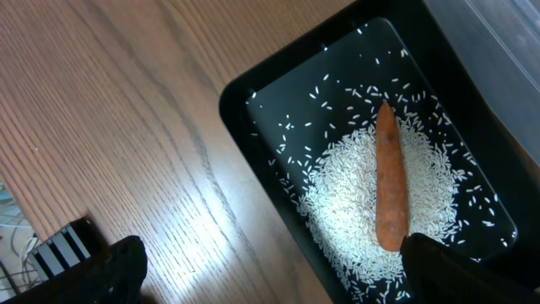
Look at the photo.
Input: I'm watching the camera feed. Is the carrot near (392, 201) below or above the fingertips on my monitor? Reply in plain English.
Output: In the frame, the carrot near (392, 201) is above the fingertips.
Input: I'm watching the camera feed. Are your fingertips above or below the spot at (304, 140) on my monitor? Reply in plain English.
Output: The fingertips appear below the spot at (304, 140) in the picture.
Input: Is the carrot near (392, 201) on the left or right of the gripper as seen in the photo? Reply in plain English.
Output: Right.
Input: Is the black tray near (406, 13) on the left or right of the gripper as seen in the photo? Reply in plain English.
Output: Right.
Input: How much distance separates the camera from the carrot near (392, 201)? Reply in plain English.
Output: The carrot near (392, 201) sits about 9 inches away.
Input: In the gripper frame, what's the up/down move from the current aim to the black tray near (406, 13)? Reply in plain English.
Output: It's 3 inches up.
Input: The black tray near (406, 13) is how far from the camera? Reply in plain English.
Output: Looks like 9 inches.
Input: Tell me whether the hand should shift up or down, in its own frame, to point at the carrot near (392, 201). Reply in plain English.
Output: The gripper should go down.
